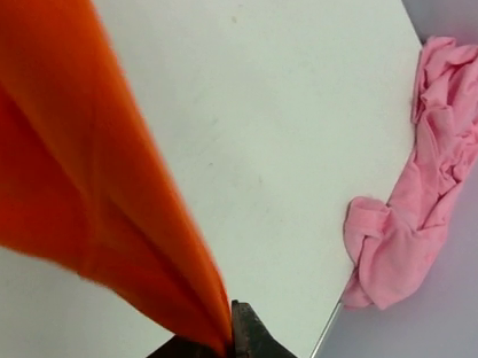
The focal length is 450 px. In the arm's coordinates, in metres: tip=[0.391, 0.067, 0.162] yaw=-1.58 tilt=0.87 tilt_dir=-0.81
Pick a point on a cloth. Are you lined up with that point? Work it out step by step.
Cloth: pixel (393, 239)
Spot straight below the gripper: (51, 221)
Error right in the image ≈ 0.321 m
Error up in the image ≈ -0.064 m
Image right, in the arm's axes = (cos(yaw), sin(yaw)) = (cos(-1.58), sin(-1.58)) = (-0.009, -1.000)
Image up, in the arm's axes = (-sin(yaw), cos(yaw)) = (1.000, -0.009)
Move = error right * image right + error up * image up = 0.321 * (-0.009, -1.000) + (-0.064) * (1.000, -0.009) = (-0.067, -0.320) m
Goal = tip + move = (0.391, 0.067) + (-0.067, -0.320) = (0.324, -0.253) m
Distance to move = sqrt((-0.067)^2 + (-0.320)^2) = 0.327 m
Lined up (within 0.02 m)? 0.327 >= 0.02, so no
